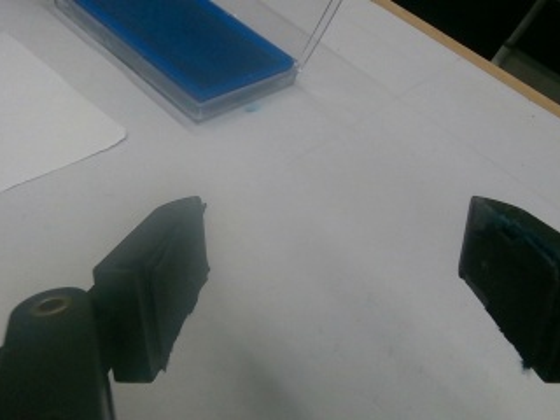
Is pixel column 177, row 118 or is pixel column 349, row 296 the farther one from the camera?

Pixel column 177, row 118.

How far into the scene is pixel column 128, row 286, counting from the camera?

6.7 centimeters.

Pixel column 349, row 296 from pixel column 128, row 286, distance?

11.6 centimeters.

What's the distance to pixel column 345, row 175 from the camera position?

21.6 centimeters.

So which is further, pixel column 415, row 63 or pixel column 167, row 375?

Pixel column 415, row 63.

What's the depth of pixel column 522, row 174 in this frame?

26.6 centimeters.

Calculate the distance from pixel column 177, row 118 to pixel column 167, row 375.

13.6 centimeters.

